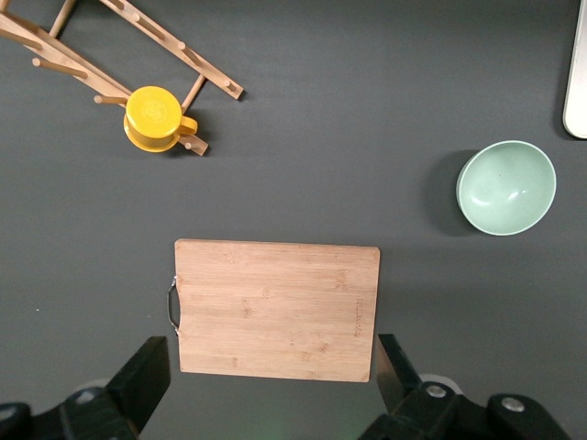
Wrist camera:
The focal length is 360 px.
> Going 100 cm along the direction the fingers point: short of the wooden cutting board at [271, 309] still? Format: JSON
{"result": false}
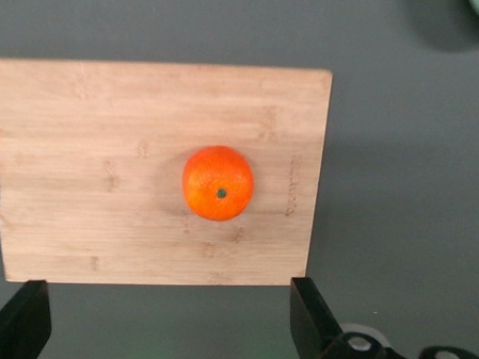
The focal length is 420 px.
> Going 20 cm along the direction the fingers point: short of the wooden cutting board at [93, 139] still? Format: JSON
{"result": true}
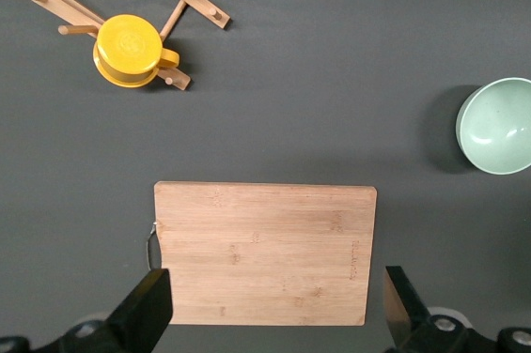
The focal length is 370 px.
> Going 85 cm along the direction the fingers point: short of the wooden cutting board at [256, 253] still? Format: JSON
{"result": false}
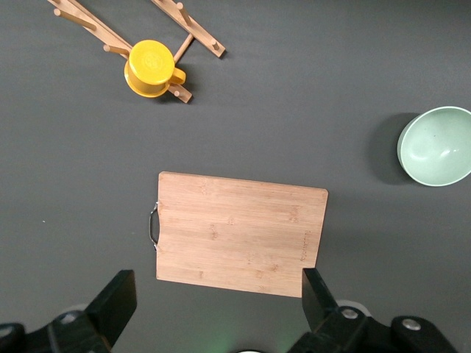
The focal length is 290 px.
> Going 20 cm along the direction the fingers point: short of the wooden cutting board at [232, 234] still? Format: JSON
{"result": true}
